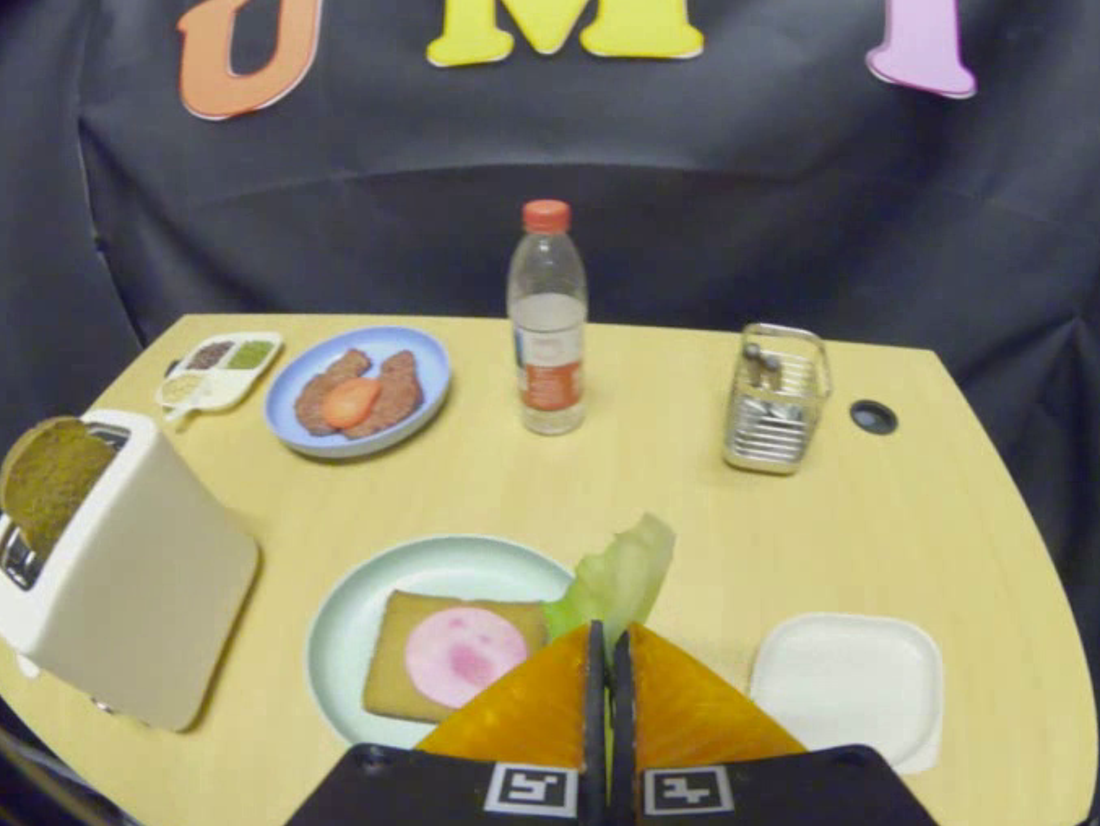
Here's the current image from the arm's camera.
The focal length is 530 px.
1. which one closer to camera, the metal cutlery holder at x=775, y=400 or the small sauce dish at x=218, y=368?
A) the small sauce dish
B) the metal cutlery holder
B)
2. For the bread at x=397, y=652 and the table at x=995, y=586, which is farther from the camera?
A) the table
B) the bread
A)
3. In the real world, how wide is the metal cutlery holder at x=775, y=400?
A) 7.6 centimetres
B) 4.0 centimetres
A)
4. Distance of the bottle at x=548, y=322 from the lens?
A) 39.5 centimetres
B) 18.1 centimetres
A)
